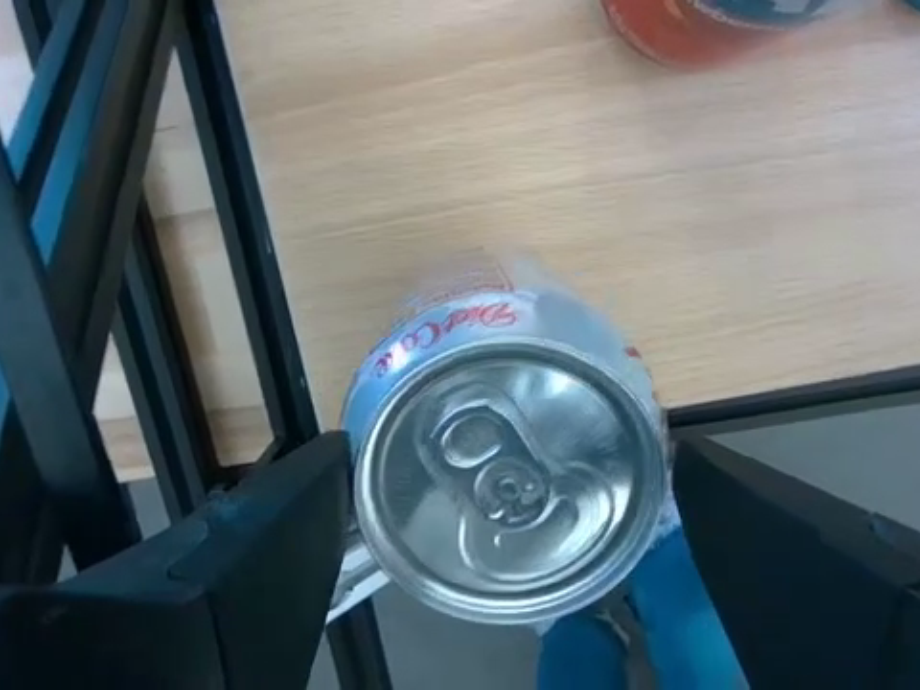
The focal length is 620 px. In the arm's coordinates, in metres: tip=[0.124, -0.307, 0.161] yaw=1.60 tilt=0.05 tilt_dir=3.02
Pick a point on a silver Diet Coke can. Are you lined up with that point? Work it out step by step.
Silver Diet Coke can: pixel (501, 414)
Spot straight below the gripper: (515, 459)
Offset right in the image: about -0.003 m
Offset up in the image: about 0.010 m
Image right, in the arm's axes = (cos(yaw), sin(yaw)) = (cos(1.60), sin(1.60)) = (-0.029, 1.000)
Image up, in the arm's axes = (-sin(yaw), cos(yaw)) = (-1.000, -0.029)
Move = offset right * image right + offset up * image up = -0.003 * (-0.029, 1.000) + 0.010 * (-1.000, -0.029) = (-0.010, -0.003) m
Target = tip + move = (0.124, -0.307) + (-0.010, -0.003) = (0.114, -0.310) m
Distance to move = sqrt((-0.010)^2 + (-0.003)^2) = 0.010 m
Lined up (within 0.02 m)? 0.010 < 0.02, so yes
